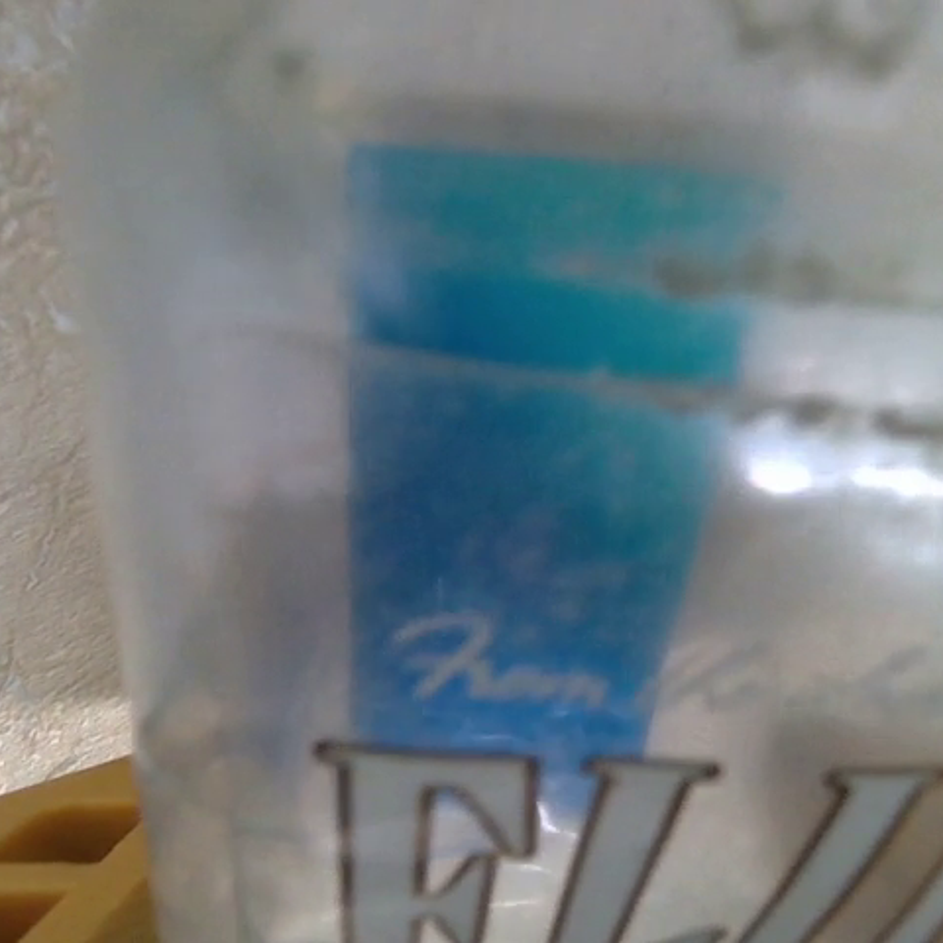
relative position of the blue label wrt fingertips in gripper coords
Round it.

Left 0 centimeters / up 5 centimeters / forward 0 centimeters

